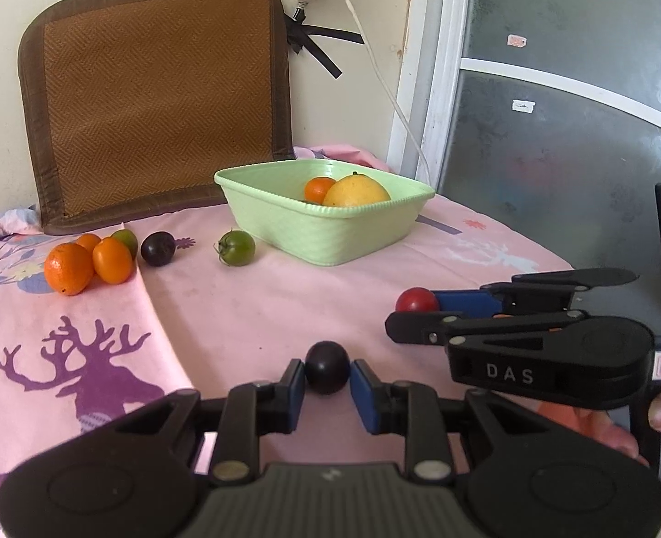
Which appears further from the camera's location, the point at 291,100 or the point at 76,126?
the point at 291,100

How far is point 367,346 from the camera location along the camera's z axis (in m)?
0.195

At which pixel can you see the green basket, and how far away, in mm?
(323, 239), 255 mm

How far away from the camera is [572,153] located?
16.02 inches

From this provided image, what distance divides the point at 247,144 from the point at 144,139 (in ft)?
0.522

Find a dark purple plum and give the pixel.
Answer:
(327,367)

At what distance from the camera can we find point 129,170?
1.311 ft

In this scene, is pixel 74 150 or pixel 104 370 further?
pixel 74 150

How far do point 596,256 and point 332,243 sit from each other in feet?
1.444

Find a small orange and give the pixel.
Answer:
(319, 190)

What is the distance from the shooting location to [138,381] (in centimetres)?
14.8

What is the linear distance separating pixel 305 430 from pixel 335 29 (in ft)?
1.980

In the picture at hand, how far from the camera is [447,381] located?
17.6 cm

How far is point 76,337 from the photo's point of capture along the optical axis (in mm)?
166

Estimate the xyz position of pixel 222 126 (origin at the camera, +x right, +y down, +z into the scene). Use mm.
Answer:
(-156, -208, 449)

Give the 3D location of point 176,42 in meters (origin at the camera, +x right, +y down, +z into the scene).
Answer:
(-0.206, -0.309, 0.353)

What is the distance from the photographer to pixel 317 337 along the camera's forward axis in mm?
198

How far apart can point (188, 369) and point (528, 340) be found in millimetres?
161

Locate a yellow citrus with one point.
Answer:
(356, 191)

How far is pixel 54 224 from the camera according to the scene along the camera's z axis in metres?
0.316

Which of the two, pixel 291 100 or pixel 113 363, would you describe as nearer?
pixel 113 363
